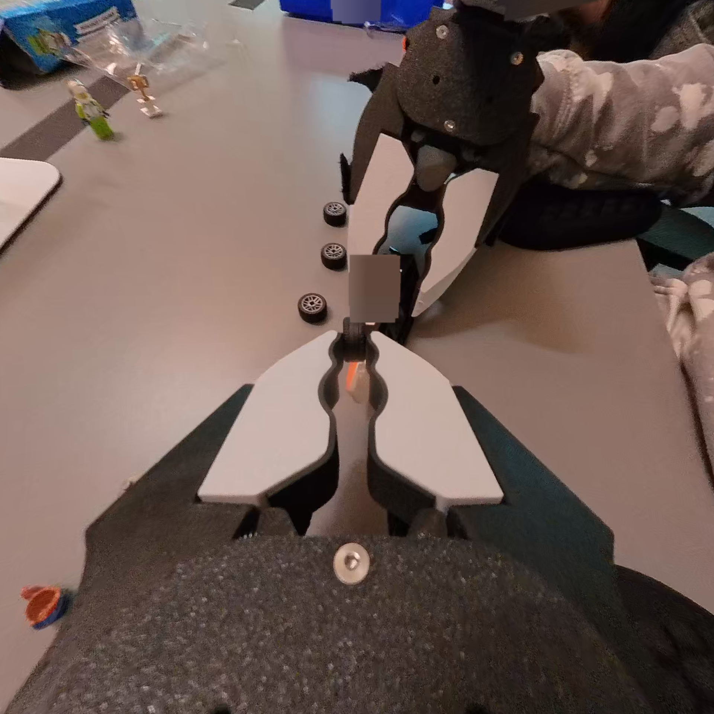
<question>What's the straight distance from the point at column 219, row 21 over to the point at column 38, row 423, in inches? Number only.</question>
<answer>26.0</answer>
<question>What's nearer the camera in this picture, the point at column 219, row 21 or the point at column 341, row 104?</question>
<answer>point at column 341, row 104</answer>
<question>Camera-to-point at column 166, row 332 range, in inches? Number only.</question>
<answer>8.1</answer>
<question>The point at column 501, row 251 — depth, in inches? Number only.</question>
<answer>10.5</answer>
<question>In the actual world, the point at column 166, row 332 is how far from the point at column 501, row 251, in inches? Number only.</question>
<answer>10.9</answer>
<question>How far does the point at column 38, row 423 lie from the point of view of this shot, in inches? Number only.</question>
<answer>6.8</answer>
